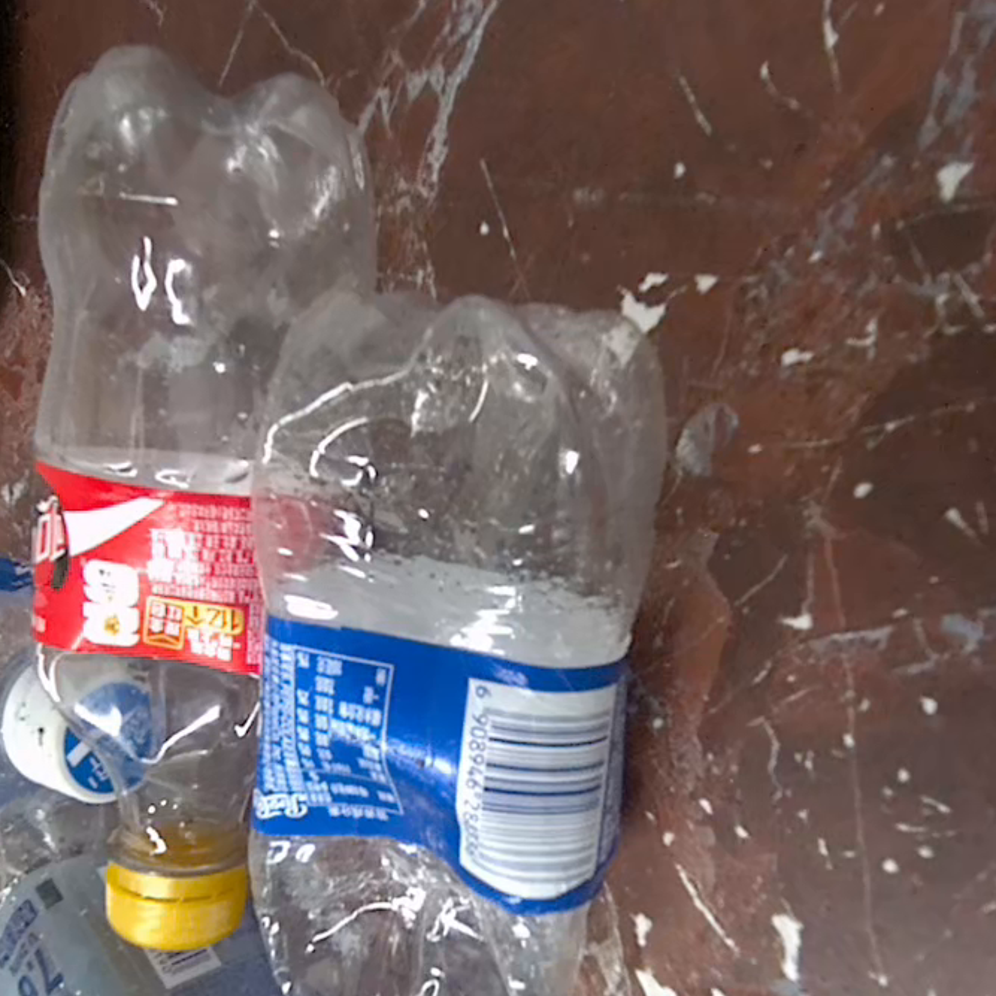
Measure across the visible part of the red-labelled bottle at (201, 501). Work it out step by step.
Actual size ≈ 15.4 cm
Edges: (196, 946), (207, 89)
Size in pixels = √((207 - 196)² + (946 - 89)²) = 857 px
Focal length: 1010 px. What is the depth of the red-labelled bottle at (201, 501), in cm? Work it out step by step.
Distance from the camera = focal length × actual size / size in pixels = 1010 × 15.4 / 857 = 18.1 cm
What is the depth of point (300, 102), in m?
0.17
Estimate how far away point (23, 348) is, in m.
0.31
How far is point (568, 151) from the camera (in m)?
0.18
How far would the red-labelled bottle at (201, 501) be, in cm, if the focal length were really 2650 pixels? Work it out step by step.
Distance from the camera = focal length × actual size / size in pixels = 2650 × 15.4 / 857 = 47.6 cm
